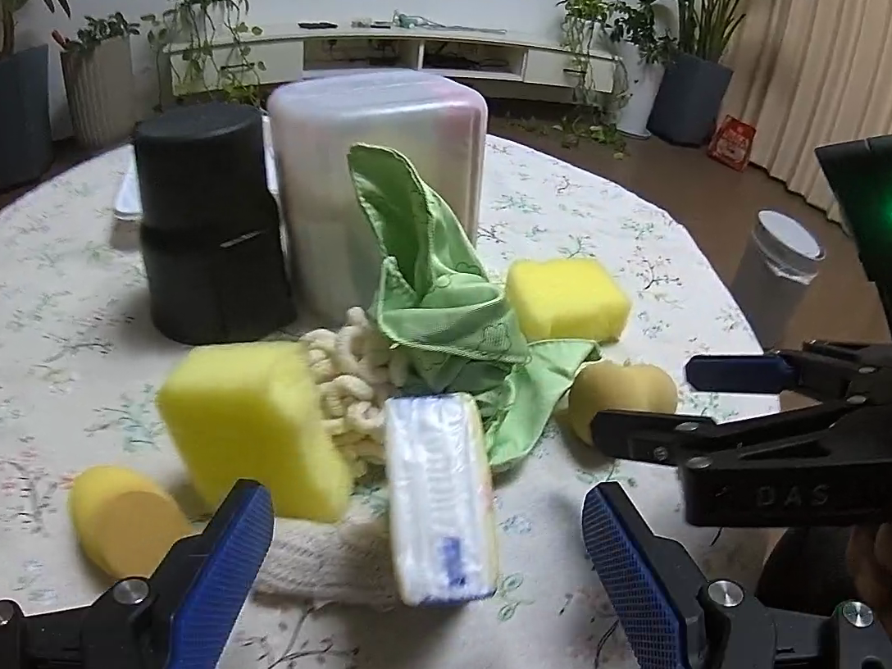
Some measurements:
Operator: Planning a pinch grasp on the tissue pack: how wide is it?
A: 2.5 cm B: 1.3 cm
Robot: A
Operator: Tell me the distance from the viewpoint to the tissue pack.
A: 24.6 cm B: 11.6 cm
Robot: B
